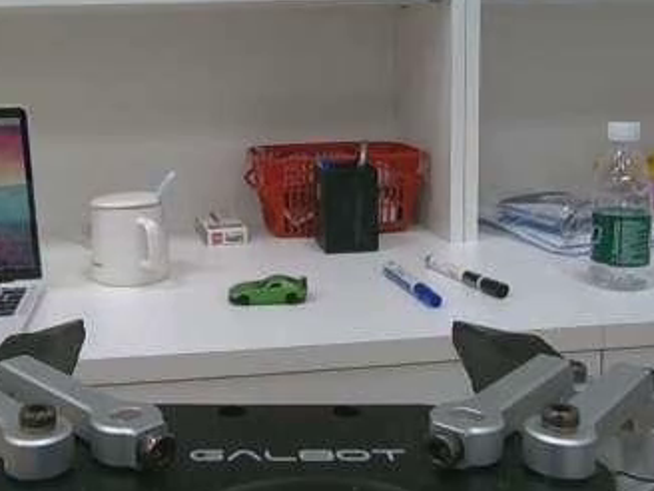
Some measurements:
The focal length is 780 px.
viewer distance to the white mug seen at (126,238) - 34.2 inches
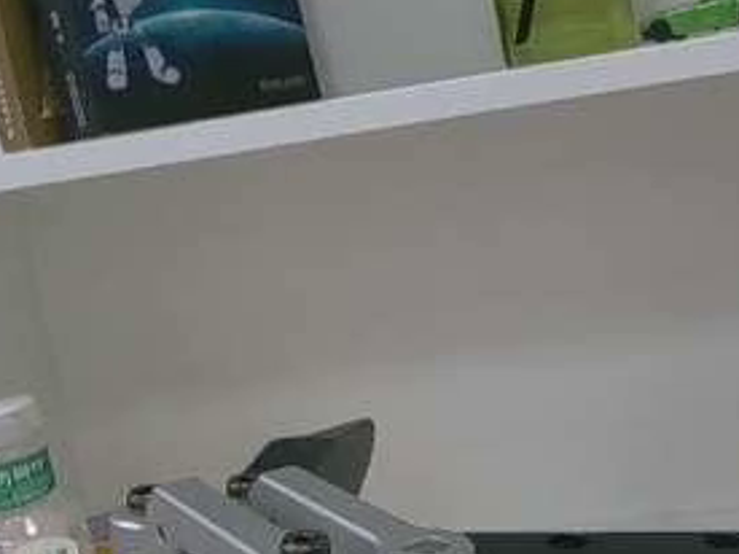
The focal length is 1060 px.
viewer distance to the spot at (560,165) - 29.1 inches
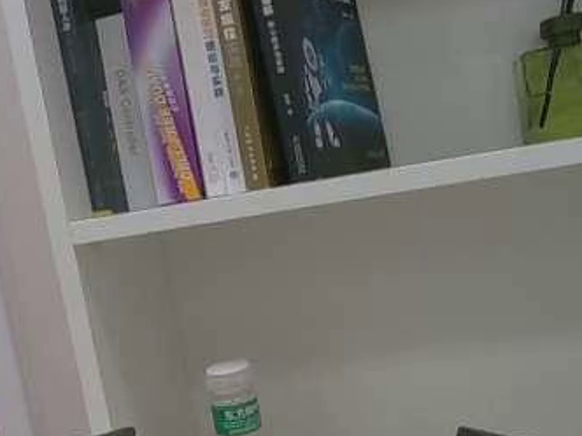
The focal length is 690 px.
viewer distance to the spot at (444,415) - 29.8 inches
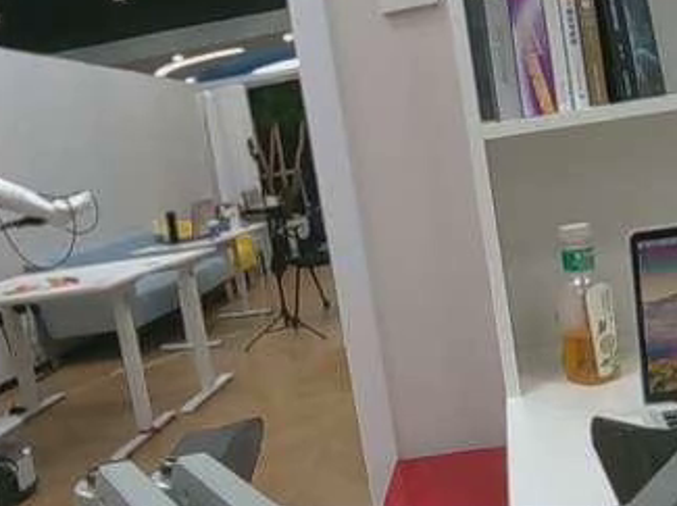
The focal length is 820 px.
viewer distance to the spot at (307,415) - 145.1 inches
